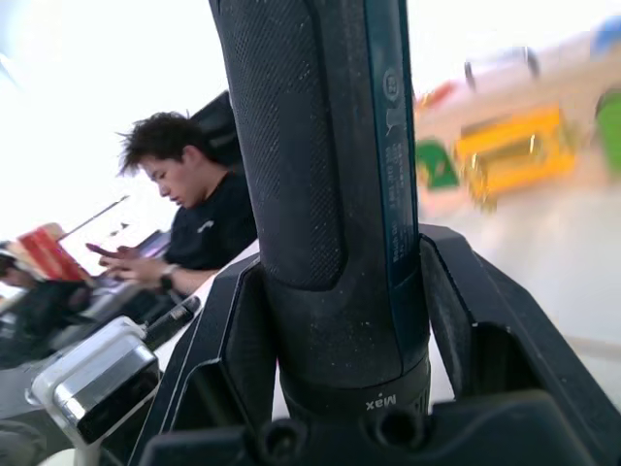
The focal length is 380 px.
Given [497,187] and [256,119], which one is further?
[497,187]

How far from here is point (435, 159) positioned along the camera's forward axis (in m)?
0.429

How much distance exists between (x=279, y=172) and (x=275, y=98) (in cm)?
1.3

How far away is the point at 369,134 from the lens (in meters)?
0.066

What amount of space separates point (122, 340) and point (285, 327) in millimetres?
118

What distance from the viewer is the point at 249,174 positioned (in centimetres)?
7.4

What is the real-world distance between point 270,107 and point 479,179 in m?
0.400

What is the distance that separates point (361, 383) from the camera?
0.080m

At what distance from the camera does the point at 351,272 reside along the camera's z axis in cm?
7.2

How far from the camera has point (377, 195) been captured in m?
0.068

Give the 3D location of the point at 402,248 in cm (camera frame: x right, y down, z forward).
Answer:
(1.8, 0.4, 7.4)

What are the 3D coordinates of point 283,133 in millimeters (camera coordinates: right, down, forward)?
(-5, -17, 66)

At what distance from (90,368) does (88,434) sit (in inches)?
1.01

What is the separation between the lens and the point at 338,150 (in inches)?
2.57

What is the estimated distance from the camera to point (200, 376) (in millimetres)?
60

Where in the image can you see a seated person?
(215, 225)

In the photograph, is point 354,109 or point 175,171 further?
point 175,171

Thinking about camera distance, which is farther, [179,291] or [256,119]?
[179,291]
